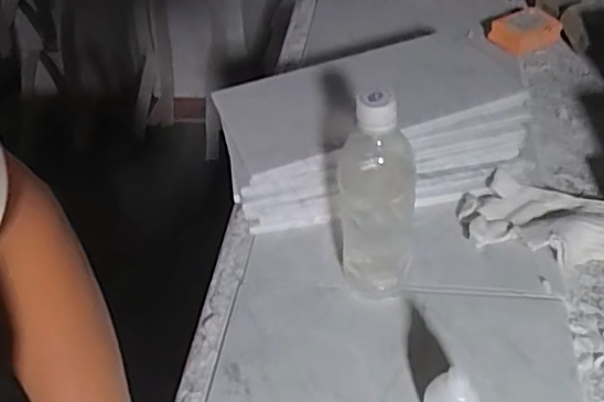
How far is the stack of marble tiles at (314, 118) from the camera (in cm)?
67.4
